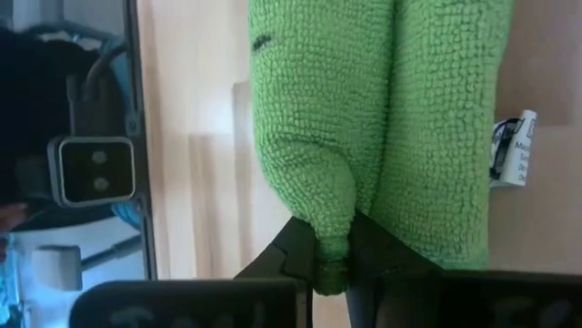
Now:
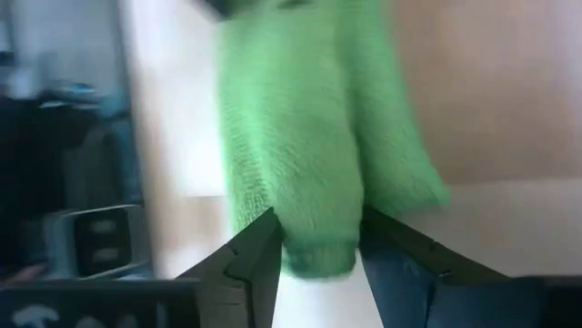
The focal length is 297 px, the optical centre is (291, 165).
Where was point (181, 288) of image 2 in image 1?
on the gripper
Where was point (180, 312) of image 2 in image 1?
on the gripper
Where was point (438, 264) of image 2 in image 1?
on the gripper
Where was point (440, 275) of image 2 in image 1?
on the gripper
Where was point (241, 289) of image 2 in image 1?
on the gripper
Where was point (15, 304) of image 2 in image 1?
on the gripper
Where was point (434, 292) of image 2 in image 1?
on the gripper
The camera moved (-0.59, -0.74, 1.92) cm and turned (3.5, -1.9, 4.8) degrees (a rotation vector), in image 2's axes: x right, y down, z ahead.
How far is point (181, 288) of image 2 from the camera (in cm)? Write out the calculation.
Same point in image 1: it moves with the camera, so can't triangulate
Depth by eye: about 3.5 cm
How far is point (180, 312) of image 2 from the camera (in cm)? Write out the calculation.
Same point in image 1: it moves with the camera, so can't triangulate
Depth by eye: about 3.6 cm
